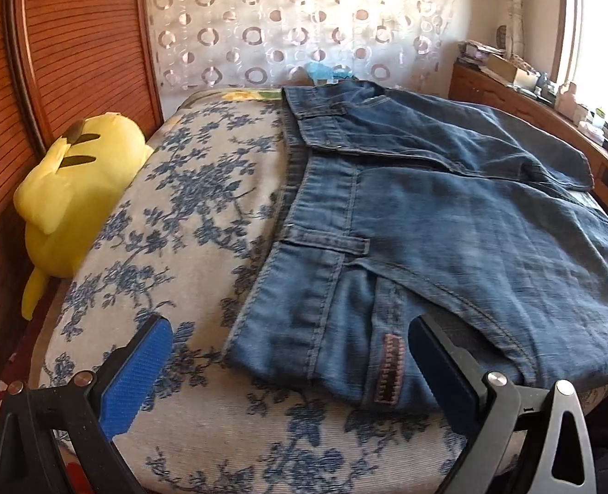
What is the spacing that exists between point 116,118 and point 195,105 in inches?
26.00

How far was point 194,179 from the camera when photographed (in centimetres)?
23.4

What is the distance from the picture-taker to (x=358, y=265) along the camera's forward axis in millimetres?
166

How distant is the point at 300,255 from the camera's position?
0.170 meters

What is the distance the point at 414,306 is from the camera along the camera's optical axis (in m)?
0.147

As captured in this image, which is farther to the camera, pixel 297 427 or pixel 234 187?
pixel 234 187

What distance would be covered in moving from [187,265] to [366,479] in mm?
157

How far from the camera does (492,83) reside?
1.329m

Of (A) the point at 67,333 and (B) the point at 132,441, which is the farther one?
(A) the point at 67,333

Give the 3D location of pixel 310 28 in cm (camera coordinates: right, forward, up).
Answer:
(6.9, 149.3, 146.6)

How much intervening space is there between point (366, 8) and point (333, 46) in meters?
0.391

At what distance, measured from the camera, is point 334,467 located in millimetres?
96

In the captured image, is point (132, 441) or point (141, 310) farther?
point (141, 310)

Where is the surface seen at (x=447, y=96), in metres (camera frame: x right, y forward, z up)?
(1.171, 1.840, 1.197)

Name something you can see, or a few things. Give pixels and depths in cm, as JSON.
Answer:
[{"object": "yellow plush toy", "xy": [76, 189], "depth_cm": 36.1}, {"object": "brown label", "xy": [390, 368], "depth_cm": 11.8}]

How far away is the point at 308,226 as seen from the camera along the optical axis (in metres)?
0.186

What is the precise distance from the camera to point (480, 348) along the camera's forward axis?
125mm

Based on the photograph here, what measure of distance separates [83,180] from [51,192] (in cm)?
7.7
